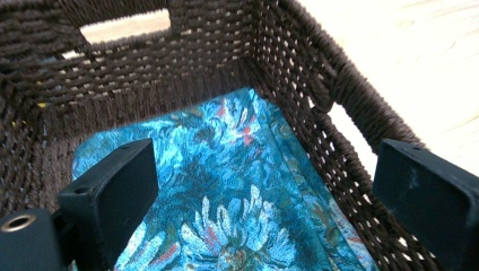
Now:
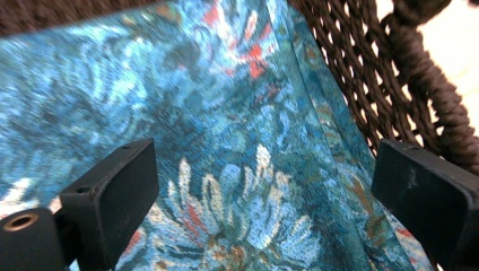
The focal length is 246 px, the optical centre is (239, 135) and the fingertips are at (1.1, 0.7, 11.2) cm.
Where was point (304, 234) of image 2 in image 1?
[284, 241]
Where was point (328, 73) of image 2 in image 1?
[295, 140]
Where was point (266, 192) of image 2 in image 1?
[258, 214]
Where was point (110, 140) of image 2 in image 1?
[159, 186]
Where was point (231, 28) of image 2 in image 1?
[232, 118]
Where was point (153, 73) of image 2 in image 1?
[186, 146]
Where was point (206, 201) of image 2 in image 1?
[219, 223]
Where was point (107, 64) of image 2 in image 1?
[161, 141]
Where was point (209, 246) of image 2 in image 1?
[222, 253]
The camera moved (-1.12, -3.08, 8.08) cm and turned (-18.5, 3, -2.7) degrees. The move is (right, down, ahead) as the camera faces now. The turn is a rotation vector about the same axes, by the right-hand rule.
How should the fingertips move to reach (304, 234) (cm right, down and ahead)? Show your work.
Match in image 1: (284, 241)
Lens distortion: small
With the camera's turn undone = (284, 241) rotated by (18.5, -3, 2.7) degrees = (265, 157)
Disparity in y = 157 - 234 = -77 px
Pixels from centre = 157 - 135 = 22 px
Depth = (focal length · move down - pixels from centre · move ahead) / disparity = (246 · (-3.08) - 22 · 8.08) / (-77) = (-757.68 - 177.76) / (-77) = -935.44 / (-77) = 12.1 cm
Right of the camera = (x - centre x) · depth / focal length = (304 - 239) · 12.1 / 246 = 3.2 cm
Down from the camera = (y - centre y) · depth / focal length = (234 - 135) · 12.1 / 246 = 4.9 cm
From the fingertips = (right, down, depth) - fingertips = (3.2, 4.9, 12.1) - (1.1, 0.7, 11.2) = (2.1, 4.2, 0.9) cm
Between the fingers? no
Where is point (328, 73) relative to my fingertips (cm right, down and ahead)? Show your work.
Match in image 1: (295, 140)
Lens distortion: small
With the camera's turn undone = (295, 140) rotated by (18.5, -3, 2.7) degrees = (285, 61)
Disparity in x = 285 - 328 = -43 px
Pixels from centre = 285 - 239 = 46 px
Depth = (focal length · move right - pixels from centre · move ahead) / disparity = (246 · (-1.12) - 46 · 8.08) / (-43) = (-275.52 - 371.68) / (-43) = -647.2 / (-43) = 15.1 cm
Right of the camera = (x - centre x) · depth / focal length = (328 - 239) · 15.1 / 246 = 5.5 cm
Down from the camera = (y - centre y) · depth / focal length = (73 - 135) · 15.1 / 246 = -3.8 cm
From the fingertips = (right, down, depth) - fingertips = (5.5, -3.8, 15.1) - (1.1, 0.7, 11.2) = (4.4, -4.5, 3.9) cm
Between the fingers? no
